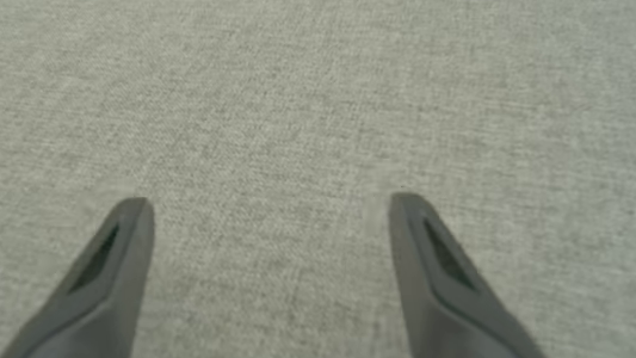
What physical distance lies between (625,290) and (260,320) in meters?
0.065

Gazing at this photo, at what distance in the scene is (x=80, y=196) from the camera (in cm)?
12.7

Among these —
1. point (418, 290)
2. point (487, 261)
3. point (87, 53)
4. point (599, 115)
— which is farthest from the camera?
point (87, 53)

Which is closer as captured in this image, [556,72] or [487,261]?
[487,261]

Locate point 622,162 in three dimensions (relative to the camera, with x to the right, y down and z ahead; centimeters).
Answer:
(6.6, -0.4, 13.6)

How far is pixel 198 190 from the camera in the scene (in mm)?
129

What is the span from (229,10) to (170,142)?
0.070 meters

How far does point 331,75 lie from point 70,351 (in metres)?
0.107

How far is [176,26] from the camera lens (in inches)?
7.23

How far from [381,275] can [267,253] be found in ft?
0.072

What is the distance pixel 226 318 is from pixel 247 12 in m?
0.117

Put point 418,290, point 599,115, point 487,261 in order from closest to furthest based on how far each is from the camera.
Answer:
point 418,290, point 487,261, point 599,115

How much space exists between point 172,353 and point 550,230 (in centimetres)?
7.6

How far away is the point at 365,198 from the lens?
127 mm

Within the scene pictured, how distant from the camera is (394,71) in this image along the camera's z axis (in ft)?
0.536

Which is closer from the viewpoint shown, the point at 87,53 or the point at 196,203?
the point at 196,203

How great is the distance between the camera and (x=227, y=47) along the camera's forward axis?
0.173 meters

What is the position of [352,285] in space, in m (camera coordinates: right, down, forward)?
(0.006, 0.020, 0.111)

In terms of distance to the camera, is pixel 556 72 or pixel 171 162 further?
pixel 556 72

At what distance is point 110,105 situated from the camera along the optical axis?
15.2 centimetres

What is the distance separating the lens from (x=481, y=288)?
86 millimetres

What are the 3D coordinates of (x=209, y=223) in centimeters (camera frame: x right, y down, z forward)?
(-2.3, 0.9, 12.2)

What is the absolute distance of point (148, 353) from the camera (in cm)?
10.0
